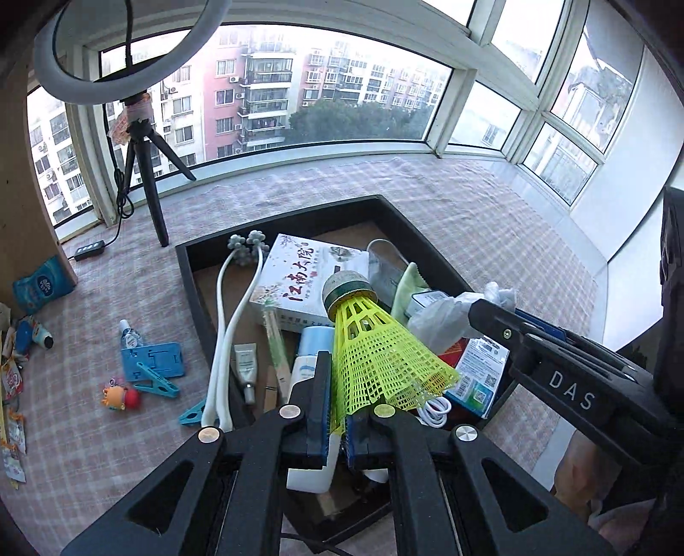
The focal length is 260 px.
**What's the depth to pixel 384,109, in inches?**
21.9 in

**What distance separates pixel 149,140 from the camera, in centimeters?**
24.1 cm

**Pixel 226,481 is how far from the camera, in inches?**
2.2 in

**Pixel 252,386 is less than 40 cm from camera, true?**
yes

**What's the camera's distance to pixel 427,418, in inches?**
8.1 in

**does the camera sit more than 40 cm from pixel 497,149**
yes

